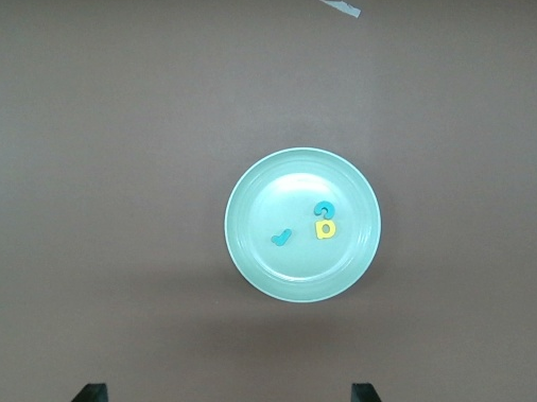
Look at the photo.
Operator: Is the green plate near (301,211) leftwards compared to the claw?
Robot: no
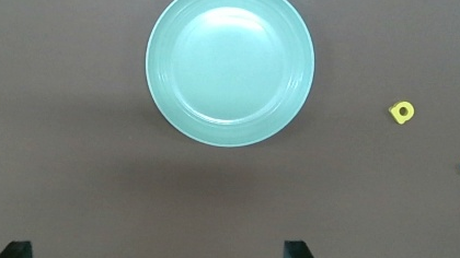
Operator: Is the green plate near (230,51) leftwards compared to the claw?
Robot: no
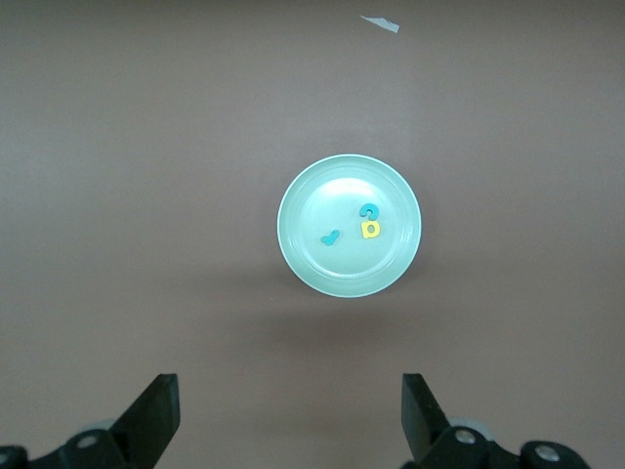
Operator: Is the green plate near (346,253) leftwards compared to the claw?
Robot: no
